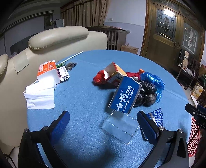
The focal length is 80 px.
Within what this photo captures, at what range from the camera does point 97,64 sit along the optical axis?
432 millimetres

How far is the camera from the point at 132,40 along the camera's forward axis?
207.6cm

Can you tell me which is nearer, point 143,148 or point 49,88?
point 143,148

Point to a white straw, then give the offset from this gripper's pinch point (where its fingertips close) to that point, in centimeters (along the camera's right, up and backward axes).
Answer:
(73, 56), offset (-22.2, 27.8, -40.6)

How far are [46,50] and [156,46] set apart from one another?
2674mm

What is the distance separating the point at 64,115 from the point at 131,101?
0.14m

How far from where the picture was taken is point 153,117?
169 mm

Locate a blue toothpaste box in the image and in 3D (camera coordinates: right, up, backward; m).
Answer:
[125,95], at (0.055, -0.017, -0.184)

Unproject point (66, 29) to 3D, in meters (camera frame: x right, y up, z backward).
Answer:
(-0.263, 0.429, -0.415)

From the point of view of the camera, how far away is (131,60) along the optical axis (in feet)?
1.69

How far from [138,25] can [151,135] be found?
2743 mm

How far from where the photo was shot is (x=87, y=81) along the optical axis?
0.31 meters

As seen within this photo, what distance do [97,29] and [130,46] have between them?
3.719 ft

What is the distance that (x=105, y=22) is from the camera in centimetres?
210.3

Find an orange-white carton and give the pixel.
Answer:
(114,73)

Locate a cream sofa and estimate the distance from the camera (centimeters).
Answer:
(51, 38), 34.6 centimeters

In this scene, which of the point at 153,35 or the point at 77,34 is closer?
the point at 77,34

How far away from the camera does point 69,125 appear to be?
17.7 cm

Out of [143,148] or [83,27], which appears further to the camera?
[83,27]

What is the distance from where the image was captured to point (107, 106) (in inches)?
8.99

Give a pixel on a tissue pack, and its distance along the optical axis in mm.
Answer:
[47,71], 240 mm

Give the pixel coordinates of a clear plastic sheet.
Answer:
(121, 128)

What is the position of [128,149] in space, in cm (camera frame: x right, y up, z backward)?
(6.0, -13.9, -13.6)
